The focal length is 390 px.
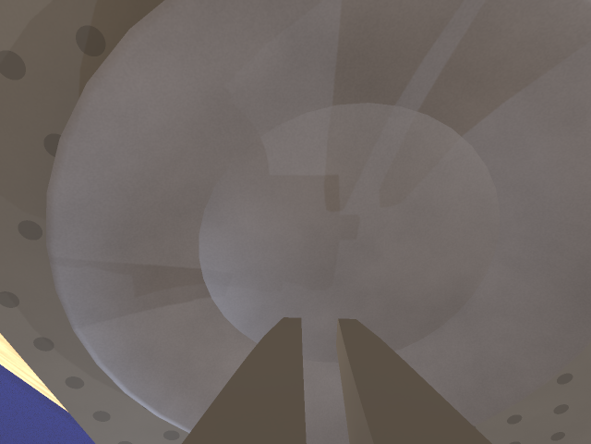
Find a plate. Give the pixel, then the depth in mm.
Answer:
(331, 196), 151 mm

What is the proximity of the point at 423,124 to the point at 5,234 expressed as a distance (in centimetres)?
16.7

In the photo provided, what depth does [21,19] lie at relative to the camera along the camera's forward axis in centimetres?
12.0

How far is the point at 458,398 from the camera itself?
0.19m

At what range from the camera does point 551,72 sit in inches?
4.79

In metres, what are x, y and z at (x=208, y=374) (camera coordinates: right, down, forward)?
(-0.041, 0.071, 0.181)

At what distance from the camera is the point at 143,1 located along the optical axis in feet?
0.39

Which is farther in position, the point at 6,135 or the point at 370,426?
the point at 6,135

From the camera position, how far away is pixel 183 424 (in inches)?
7.04

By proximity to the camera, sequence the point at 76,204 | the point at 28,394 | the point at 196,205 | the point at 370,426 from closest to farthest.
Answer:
1. the point at 370,426
2. the point at 76,204
3. the point at 196,205
4. the point at 28,394

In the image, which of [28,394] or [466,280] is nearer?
[466,280]

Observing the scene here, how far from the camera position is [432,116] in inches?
5.46

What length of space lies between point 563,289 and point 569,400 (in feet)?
0.36

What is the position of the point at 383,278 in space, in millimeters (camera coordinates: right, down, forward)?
(39, 25, 172)

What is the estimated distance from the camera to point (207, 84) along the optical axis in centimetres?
11.9

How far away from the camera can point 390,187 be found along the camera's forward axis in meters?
0.15

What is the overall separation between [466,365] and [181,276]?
0.14m

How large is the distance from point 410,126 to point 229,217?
76 mm
